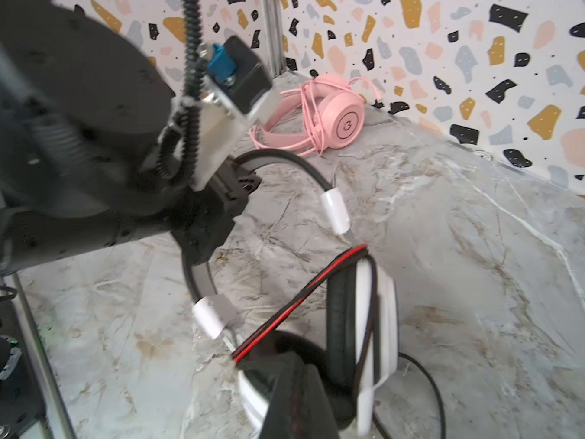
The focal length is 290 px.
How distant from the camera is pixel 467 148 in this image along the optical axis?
0.587m

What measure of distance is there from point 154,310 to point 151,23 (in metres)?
0.533

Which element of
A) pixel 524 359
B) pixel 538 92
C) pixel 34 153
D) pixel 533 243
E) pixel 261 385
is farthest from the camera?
pixel 538 92

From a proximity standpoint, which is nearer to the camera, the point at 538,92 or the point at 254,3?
the point at 538,92

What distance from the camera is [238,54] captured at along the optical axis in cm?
18.5

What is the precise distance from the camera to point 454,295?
0.388 m

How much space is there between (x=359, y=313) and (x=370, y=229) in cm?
26.6

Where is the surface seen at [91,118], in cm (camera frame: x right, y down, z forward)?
(-7.4, -3.5, 10.8)

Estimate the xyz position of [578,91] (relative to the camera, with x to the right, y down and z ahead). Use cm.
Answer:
(42.3, -17.7, 42.1)

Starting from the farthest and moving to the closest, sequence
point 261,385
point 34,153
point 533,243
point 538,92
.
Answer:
point 538,92, point 533,243, point 261,385, point 34,153

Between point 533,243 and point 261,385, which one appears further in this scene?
point 533,243

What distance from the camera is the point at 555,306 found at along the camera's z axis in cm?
36.8

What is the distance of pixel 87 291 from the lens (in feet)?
1.461

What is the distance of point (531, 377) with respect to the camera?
1.065ft

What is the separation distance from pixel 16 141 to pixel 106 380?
36.5 centimetres

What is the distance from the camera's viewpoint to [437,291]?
394 mm

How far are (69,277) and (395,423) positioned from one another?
498mm

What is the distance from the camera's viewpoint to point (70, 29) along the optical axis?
4.66 inches

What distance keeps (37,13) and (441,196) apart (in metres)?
0.516

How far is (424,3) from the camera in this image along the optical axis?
19.79 inches

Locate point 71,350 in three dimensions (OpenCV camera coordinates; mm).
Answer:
(-292, 162, 393)

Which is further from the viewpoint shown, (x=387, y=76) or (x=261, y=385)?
(x=387, y=76)

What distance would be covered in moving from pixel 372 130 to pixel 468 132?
18.6cm
